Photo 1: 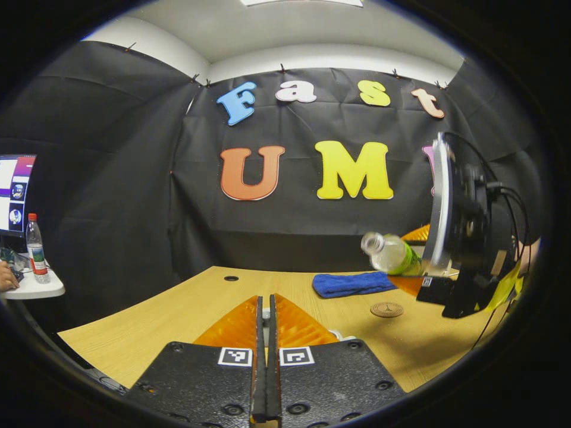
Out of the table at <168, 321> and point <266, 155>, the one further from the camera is point <266, 155>.
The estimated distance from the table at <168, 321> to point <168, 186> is 0.74 meters.
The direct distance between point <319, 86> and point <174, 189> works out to 1.01 meters.
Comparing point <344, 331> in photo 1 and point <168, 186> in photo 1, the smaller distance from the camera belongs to point <344, 331> in photo 1.
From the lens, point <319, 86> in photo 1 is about 0.83 meters away.
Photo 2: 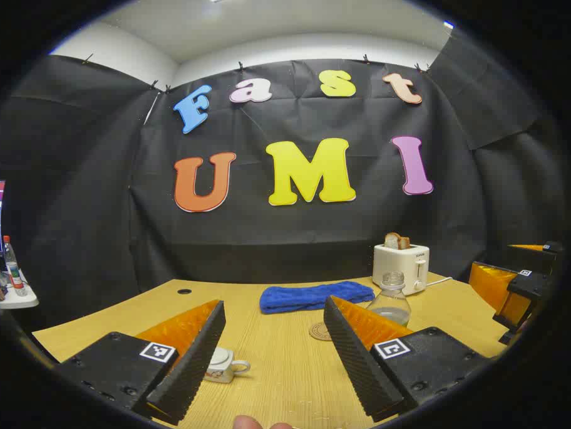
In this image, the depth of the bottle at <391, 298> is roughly 0.19 meters.
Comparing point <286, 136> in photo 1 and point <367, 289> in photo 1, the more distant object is point <286, 136> in photo 1.
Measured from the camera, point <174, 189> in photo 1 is 0.81 meters away.
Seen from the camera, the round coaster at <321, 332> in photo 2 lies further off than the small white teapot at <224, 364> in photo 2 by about 0.15 meters.
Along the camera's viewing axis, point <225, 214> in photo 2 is 0.75 meters out.
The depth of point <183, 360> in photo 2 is 0.06 meters.
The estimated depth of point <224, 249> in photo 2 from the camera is 0.73 meters.
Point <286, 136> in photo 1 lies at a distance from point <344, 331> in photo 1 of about 0.86 meters.
